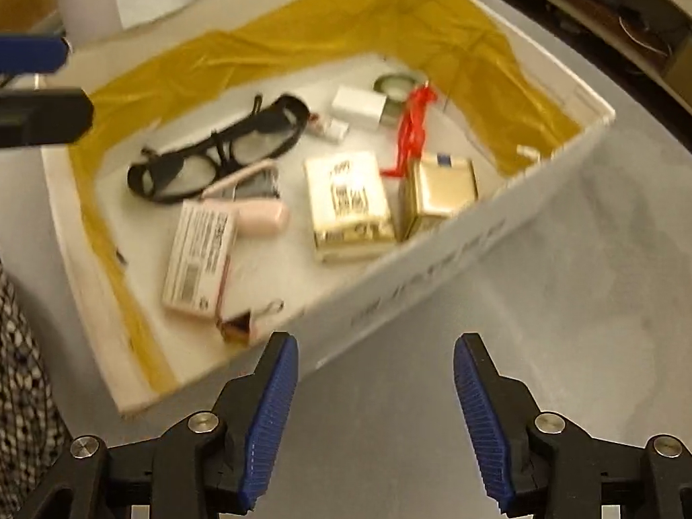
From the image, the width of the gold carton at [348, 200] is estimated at 51 millimeters.
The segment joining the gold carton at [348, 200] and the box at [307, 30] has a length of 157 millimeters.
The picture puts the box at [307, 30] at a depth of 314 millimeters.
